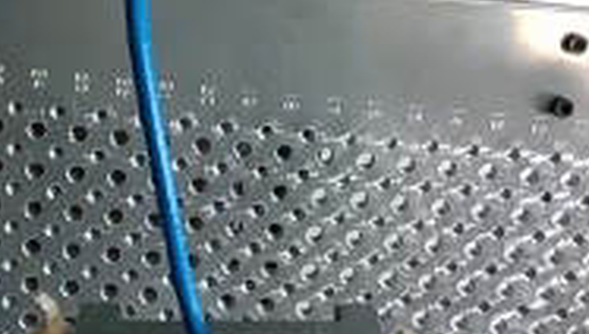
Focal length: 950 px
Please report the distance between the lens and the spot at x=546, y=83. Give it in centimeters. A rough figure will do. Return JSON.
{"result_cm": 46}

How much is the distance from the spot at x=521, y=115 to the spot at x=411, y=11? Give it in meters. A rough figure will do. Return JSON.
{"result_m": 0.07}

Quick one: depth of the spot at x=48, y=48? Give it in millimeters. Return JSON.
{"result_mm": 437}

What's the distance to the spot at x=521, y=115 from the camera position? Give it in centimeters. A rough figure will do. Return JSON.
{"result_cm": 46}

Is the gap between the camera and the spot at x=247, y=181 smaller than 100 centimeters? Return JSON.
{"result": true}

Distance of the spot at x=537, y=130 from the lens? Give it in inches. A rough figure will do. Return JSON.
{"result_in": 18}

